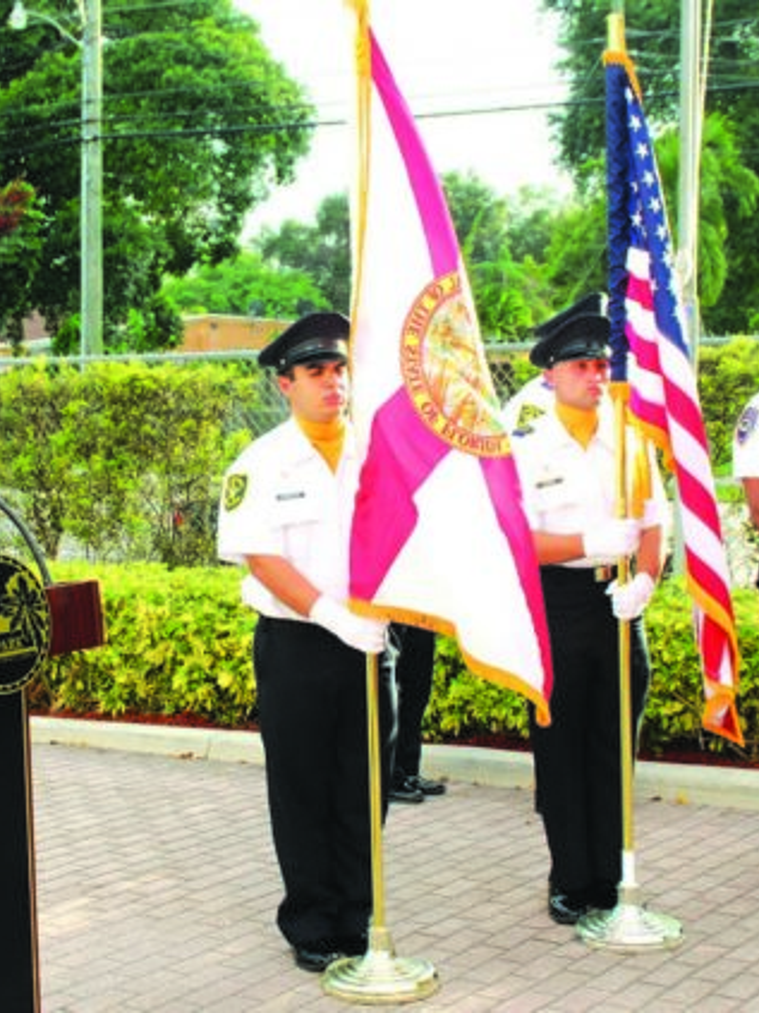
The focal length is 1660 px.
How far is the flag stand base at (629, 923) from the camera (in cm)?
564.5
